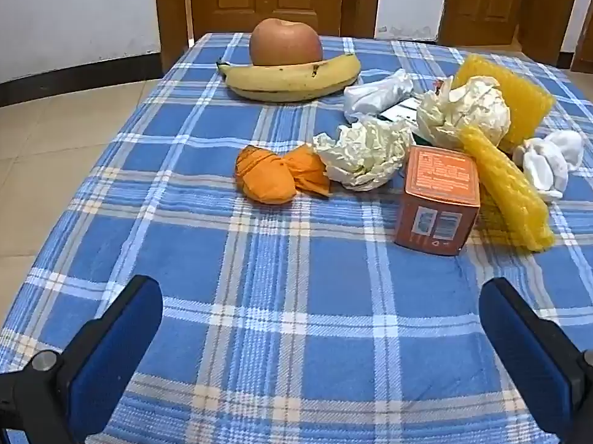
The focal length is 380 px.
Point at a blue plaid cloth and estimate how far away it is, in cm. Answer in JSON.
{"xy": [319, 394], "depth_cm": 15.5}
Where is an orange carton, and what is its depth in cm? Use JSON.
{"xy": [438, 209], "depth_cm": 20.4}
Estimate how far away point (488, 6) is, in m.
2.091
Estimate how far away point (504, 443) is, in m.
0.131
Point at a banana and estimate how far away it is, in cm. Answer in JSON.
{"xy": [291, 81], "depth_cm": 33.7}
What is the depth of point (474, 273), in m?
0.214
